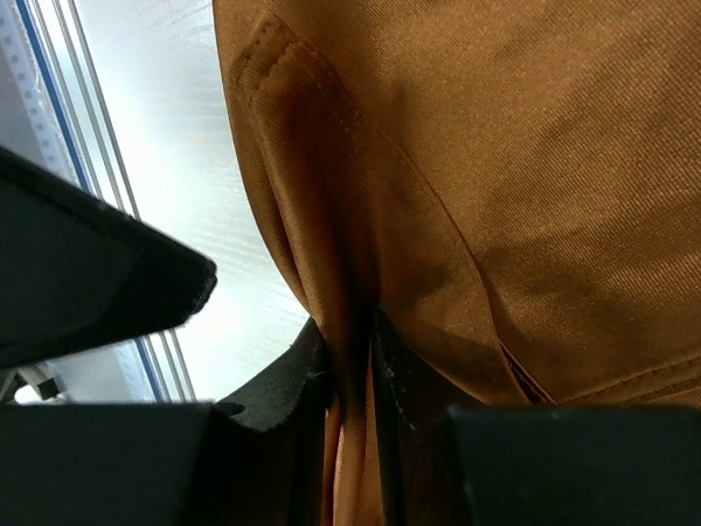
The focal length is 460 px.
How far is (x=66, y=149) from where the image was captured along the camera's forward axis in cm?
30.0

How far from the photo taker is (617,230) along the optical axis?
0.090 meters

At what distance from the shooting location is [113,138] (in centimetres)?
24.8

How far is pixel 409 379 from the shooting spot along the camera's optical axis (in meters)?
0.092

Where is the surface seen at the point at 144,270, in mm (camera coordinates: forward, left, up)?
(69, 31, -1)

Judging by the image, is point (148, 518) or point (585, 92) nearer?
point (148, 518)

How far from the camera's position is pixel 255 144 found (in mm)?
128

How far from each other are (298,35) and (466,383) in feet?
0.348

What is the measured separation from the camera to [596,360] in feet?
0.347

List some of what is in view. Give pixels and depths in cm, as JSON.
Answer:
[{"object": "napkin", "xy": [546, 154], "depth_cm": 9.4}]

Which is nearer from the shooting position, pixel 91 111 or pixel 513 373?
pixel 513 373

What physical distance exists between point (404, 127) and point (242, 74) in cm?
4.4

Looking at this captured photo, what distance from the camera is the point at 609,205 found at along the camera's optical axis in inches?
3.51

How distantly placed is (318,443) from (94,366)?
0.489m

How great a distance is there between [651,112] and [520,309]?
2.06 inches

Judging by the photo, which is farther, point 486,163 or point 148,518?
point 486,163

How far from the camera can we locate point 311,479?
0.279 ft

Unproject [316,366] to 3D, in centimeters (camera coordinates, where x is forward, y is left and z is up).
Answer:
(10.2, 0.8, -2.3)
